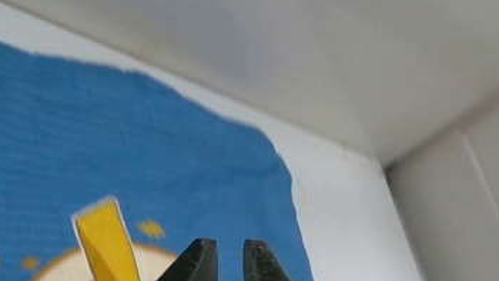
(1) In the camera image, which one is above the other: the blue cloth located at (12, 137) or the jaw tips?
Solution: The blue cloth located at (12, 137)
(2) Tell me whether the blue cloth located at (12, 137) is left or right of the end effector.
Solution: Left
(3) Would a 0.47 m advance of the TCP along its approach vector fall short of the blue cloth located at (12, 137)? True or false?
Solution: False
